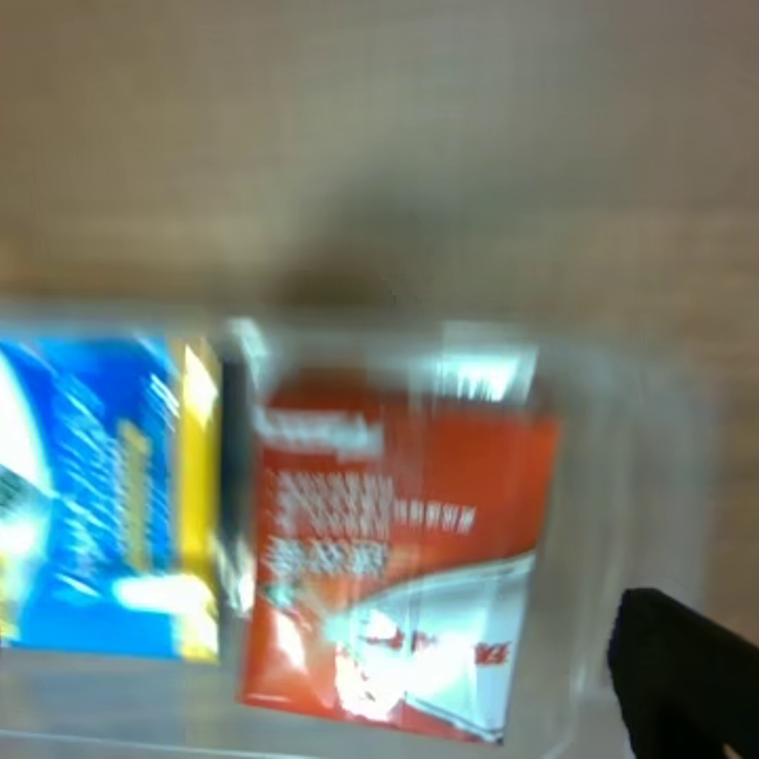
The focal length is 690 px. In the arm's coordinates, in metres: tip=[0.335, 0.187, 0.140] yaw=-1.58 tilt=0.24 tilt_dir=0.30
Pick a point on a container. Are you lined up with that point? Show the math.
Container: at (76, 705)
Going straight down, the gripper lands at: (317, 458)
Offset right in the picture ≈ -0.100 m
Offset up in the picture ≈ -0.135 m
Picture right, in the arm's axes = (cos(yaw), sin(yaw)) = (cos(-1.58), sin(-1.58)) = (-0.009, -1.000)
Picture up, in the arm's axes = (-sin(yaw), cos(yaw)) = (1.000, -0.009)
Move = offset right × picture right + offset up × picture up = -0.100 × (-0.009, -1.000) + (-0.135) × (1.000, -0.009) = (-0.134, 0.101) m
New position = tip + move = (0.335, 0.187) + (-0.134, 0.101) = (0.201, 0.288) m
Distance to move = √((-0.134)² + 0.101²) = 0.168 m
Lined up (within 0.02 m)? 0.168 ≥ 0.02, so no
